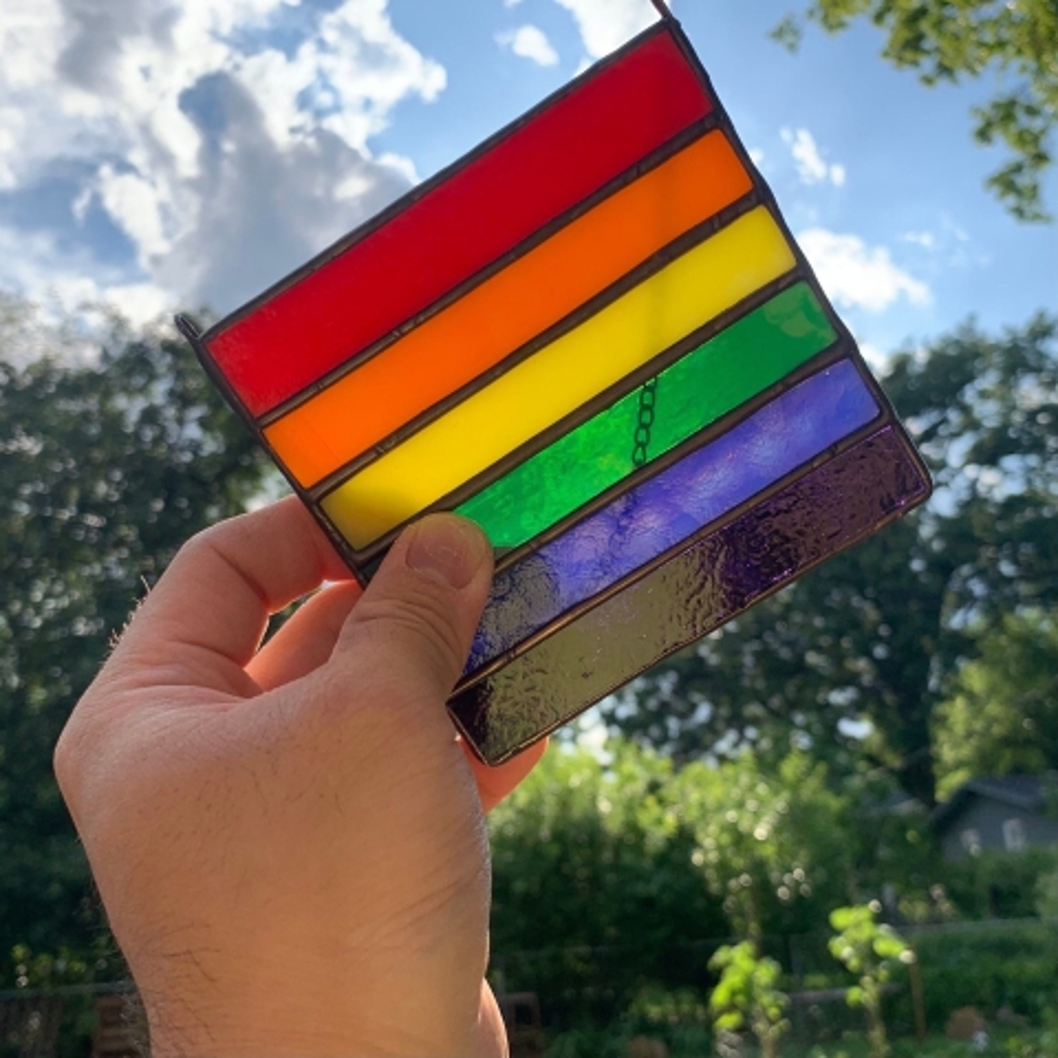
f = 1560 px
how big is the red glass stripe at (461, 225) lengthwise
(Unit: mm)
120 mm.
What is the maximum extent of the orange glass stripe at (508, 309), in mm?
119 mm.
